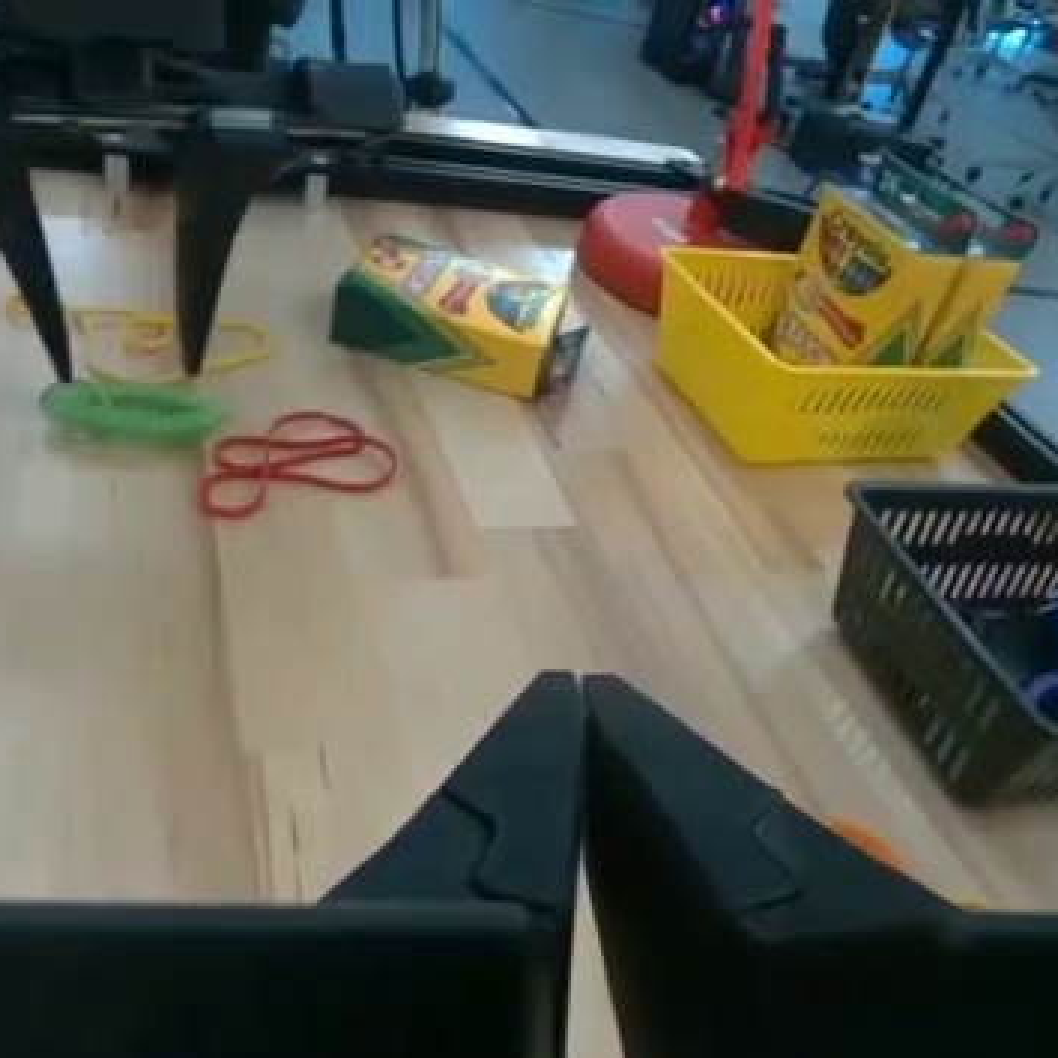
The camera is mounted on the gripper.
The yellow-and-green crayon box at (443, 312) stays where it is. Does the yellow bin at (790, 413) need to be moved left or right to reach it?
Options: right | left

left

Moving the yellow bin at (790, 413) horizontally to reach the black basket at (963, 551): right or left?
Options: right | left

right

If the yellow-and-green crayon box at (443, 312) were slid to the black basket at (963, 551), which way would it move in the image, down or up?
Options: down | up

down

